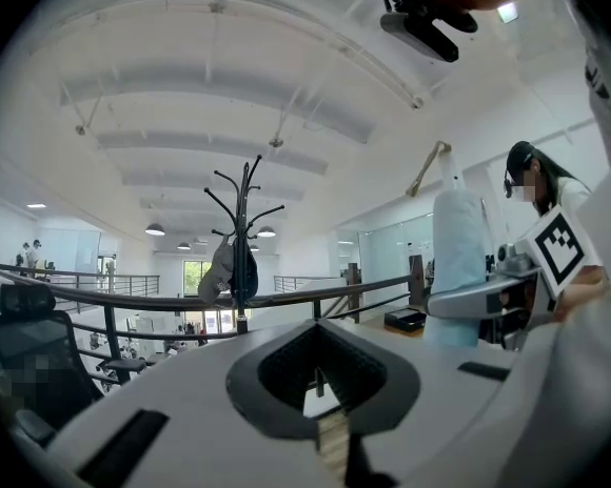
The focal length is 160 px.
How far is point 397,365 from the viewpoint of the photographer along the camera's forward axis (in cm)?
5.1

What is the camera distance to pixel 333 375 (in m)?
0.084

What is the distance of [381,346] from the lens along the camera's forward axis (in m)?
0.066

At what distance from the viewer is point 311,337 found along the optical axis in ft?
0.315

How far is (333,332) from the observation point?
3.50 inches
